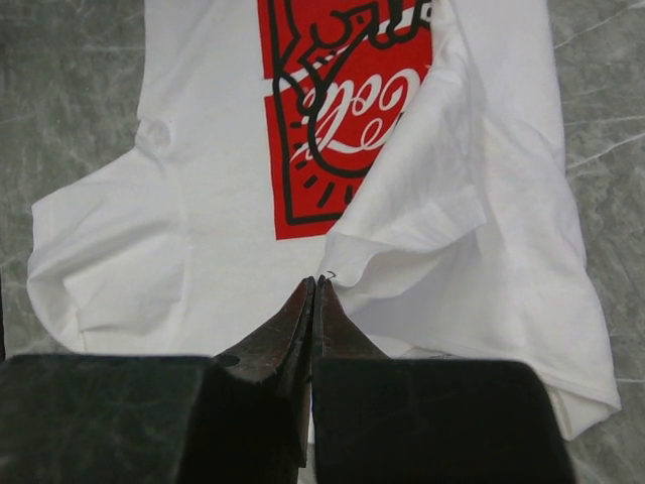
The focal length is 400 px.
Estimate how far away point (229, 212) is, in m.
0.352
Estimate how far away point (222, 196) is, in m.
0.355
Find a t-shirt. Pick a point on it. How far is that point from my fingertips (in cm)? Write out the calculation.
Where the fingertips would meet: at (316, 289), depth ≈ 14.9 cm
T-shirt: at (373, 141), depth ≈ 34.1 cm
Ahead = object depth − fingertip depth = 34.1 − 14.9 = 19.2 cm
Right of the fingertips ≈ 4.2 cm
Down from the fingertips ≈ -10.3 cm
Straight-line distance = √(ahead² + right² + down²) = √(19.2² + 4.2² + (-10.3)²) = 22.2 cm
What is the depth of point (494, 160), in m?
0.322
